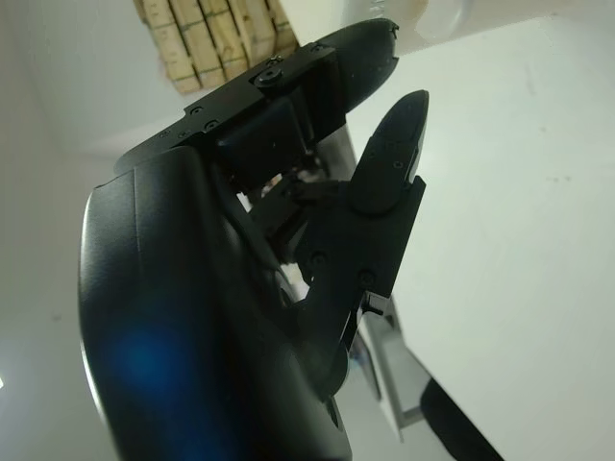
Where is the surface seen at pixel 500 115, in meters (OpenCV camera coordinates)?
(0.176, -0.094, 0.249)

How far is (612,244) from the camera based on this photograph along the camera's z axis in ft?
0.644

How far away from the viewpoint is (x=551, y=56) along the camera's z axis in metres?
0.192

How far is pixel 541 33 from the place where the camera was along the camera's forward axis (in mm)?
192

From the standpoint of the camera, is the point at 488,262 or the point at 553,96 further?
the point at 488,262

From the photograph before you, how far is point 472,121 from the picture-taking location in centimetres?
28.1

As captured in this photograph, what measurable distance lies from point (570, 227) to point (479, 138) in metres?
0.111

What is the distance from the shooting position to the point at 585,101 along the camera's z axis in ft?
0.596

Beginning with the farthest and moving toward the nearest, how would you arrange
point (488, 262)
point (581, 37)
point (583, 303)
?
1. point (488, 262)
2. point (583, 303)
3. point (581, 37)

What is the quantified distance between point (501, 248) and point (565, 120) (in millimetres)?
147

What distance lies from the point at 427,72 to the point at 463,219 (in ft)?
0.578

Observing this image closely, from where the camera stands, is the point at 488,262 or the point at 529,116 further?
the point at 488,262

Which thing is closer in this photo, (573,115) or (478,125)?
(573,115)

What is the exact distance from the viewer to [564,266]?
240mm

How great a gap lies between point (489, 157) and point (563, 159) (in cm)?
7.0

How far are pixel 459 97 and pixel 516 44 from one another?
0.243 ft

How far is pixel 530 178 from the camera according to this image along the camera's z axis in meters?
0.242

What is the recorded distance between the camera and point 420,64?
0.329 m

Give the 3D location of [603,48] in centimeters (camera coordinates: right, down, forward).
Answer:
(18.0, -10.3, 15.9)

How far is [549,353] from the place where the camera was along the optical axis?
28.7 cm

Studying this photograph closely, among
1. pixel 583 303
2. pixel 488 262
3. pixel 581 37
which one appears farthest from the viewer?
pixel 488 262

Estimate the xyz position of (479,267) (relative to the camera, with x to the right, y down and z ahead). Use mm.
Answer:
(218, 54, 347)

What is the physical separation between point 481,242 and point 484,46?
201 millimetres
